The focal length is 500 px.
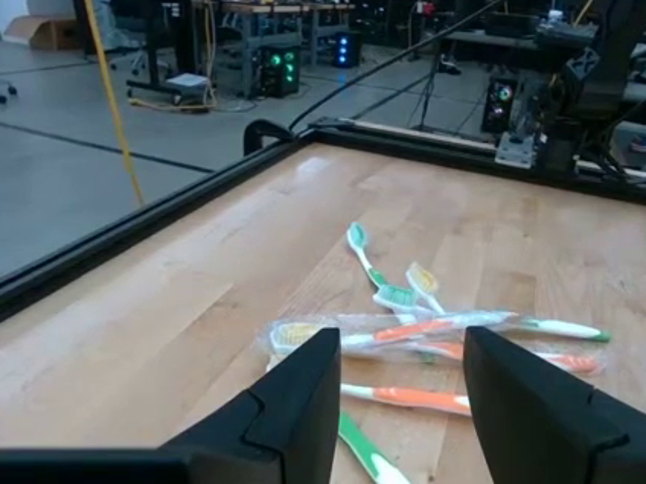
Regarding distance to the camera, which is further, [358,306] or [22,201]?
[22,201]

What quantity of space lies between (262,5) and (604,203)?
16.471 feet

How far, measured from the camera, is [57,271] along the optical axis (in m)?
0.391

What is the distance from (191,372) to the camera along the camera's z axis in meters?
0.313

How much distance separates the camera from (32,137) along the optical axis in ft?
11.349

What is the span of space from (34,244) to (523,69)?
6.700 ft

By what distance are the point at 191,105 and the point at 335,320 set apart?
451.5 cm

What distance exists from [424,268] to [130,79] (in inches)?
199.06

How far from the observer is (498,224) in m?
0.552

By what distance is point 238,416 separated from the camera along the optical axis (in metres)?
0.066

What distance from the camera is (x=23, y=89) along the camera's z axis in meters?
4.634

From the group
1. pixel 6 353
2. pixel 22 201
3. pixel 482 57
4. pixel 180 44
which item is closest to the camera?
pixel 6 353

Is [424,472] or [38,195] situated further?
[38,195]

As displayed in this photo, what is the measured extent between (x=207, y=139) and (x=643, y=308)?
3597mm

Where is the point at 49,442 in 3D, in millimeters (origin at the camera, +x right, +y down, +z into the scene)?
(-143, 105, 262)

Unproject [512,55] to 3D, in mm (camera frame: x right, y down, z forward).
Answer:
(482, -473, 1232)

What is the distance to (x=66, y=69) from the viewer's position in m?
5.409

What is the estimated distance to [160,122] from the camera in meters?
4.043

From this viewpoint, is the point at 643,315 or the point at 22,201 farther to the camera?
the point at 22,201

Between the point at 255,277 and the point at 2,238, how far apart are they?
7.341 feet

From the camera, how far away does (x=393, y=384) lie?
30.8cm

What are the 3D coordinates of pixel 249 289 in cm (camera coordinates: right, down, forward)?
(-5.9, 3.9, 40.2)

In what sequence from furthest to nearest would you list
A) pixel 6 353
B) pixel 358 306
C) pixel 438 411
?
pixel 358 306, pixel 6 353, pixel 438 411
